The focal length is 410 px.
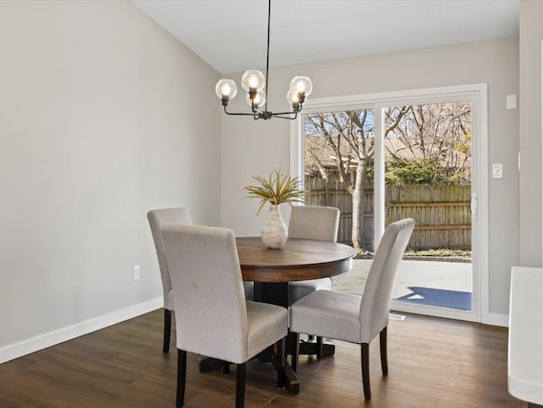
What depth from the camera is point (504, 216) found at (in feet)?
11.1

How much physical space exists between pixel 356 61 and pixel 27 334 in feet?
12.0

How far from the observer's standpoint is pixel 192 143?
4442mm

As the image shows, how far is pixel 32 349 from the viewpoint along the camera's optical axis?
9.54 ft

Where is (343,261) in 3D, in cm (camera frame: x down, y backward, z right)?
(33, -235, 42)

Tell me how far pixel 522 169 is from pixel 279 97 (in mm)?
2573

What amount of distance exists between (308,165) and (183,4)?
1958mm

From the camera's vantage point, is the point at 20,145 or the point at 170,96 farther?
the point at 170,96

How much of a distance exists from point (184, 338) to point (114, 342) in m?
1.30

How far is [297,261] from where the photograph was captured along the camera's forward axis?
2.25 meters

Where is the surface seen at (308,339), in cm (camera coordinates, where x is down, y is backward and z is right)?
(103, -308, 28)

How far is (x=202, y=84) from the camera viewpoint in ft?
15.0

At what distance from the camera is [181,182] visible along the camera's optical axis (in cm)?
431

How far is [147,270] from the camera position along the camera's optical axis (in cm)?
392

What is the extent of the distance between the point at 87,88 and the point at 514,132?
3.51 meters

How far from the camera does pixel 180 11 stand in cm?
370

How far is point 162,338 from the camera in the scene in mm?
3192

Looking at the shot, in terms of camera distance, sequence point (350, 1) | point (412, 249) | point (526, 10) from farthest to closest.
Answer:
point (412, 249) → point (350, 1) → point (526, 10)

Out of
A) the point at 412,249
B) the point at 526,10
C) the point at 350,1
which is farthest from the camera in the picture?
the point at 412,249

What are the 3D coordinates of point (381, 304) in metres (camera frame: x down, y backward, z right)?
(0.57, -2.31, 0.63)

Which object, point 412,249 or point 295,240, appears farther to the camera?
point 412,249

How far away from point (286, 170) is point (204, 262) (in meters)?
2.66
